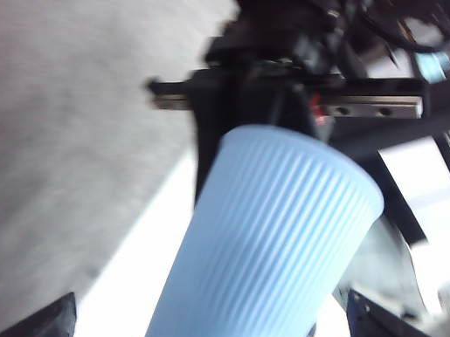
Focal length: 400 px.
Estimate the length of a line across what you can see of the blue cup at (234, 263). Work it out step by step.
Actual size ≈ 5.6 cm
Edge pixels: (185, 234), (316, 313)
Size in the image = √((316 - 185)² + (313 - 234)²) = 153 px
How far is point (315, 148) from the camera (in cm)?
13.1
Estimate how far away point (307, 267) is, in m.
0.135
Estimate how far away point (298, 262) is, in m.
0.134
